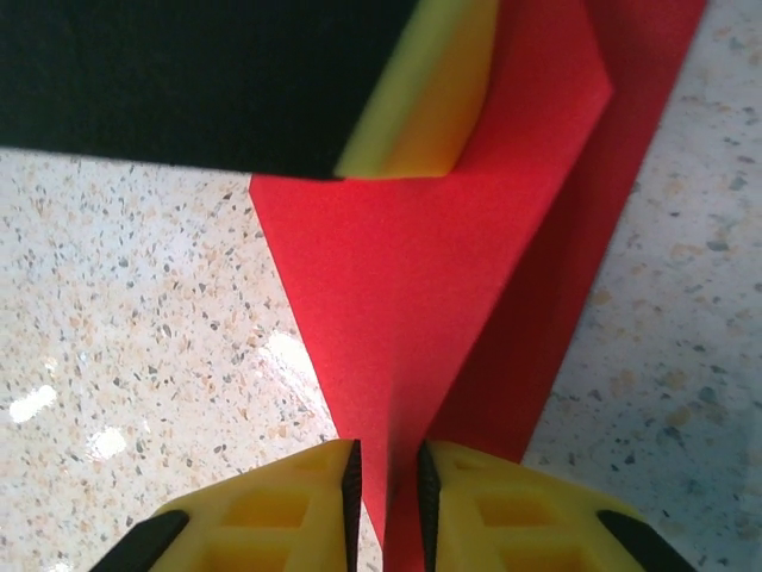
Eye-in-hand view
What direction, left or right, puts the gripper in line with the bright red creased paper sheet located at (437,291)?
Right
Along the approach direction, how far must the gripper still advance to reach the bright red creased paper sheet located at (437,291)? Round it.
3 cm
